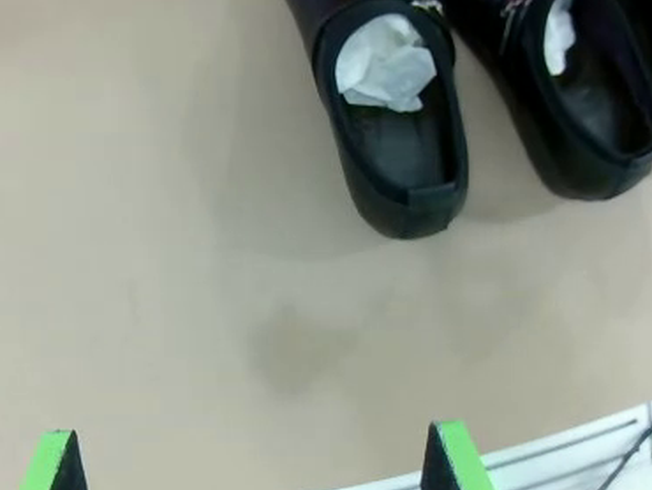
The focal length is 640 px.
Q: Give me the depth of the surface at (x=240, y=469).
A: 41.5 centimetres
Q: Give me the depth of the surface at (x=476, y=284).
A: 42.0 centimetres
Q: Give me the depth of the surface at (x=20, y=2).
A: 41.4 centimetres
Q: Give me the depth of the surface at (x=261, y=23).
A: 41.9 centimetres
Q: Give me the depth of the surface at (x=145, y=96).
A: 41.6 centimetres
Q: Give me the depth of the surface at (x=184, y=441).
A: 41.4 centimetres
